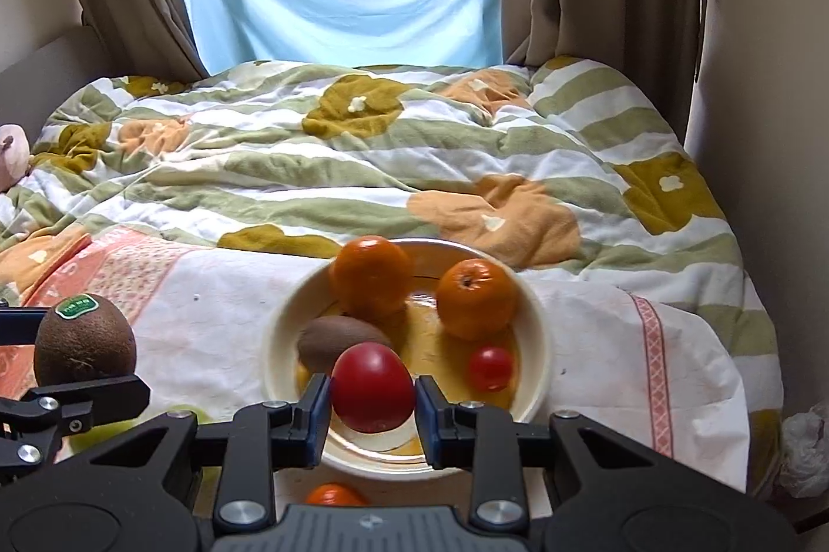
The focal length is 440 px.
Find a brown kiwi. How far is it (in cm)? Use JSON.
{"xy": [84, 346], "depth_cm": 14.1}
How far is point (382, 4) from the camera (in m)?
1.271
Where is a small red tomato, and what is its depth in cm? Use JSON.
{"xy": [371, 386], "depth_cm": 13.4}
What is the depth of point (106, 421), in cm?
13.5
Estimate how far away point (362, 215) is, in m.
0.714
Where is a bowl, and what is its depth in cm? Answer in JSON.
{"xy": [361, 454], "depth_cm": 25.8}
